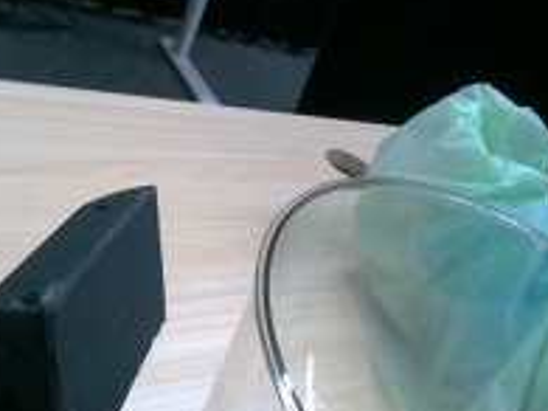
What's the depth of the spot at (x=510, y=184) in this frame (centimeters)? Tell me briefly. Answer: Maybe 33.4 centimetres.
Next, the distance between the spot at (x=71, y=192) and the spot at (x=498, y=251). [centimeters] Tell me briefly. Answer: 28.4 centimetres or so.
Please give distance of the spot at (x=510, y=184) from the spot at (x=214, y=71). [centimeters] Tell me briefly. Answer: My estimate is 215.2 centimetres.
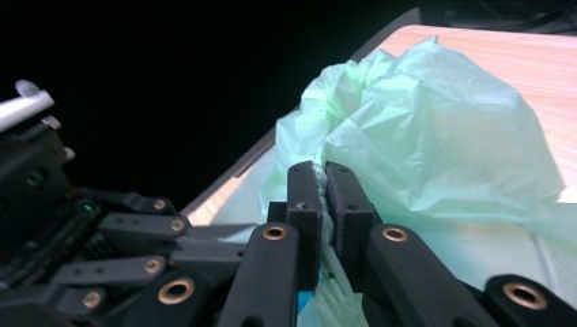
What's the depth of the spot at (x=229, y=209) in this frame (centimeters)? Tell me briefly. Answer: Maybe 41.4 centimetres.
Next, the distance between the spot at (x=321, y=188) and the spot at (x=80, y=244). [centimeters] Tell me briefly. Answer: 11.5 centimetres or so.
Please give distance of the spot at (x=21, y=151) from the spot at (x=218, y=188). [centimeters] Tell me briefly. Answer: My estimate is 33.6 centimetres.
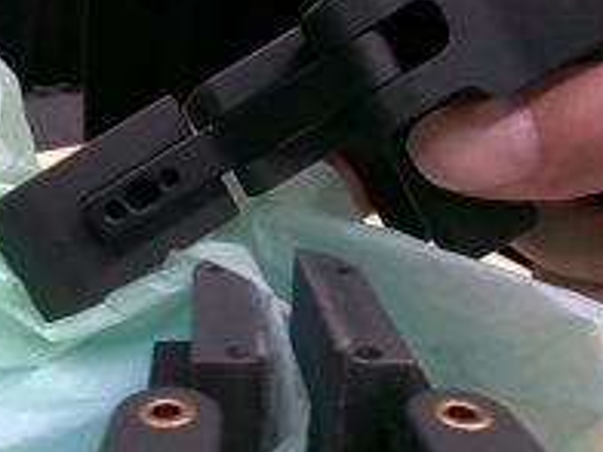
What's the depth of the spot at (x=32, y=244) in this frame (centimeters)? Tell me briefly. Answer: Maybe 10.8 centimetres.
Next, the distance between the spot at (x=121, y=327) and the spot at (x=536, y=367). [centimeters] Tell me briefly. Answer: 6.7 centimetres or so.
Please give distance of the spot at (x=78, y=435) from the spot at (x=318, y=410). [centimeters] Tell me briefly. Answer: My estimate is 3.6 centimetres.
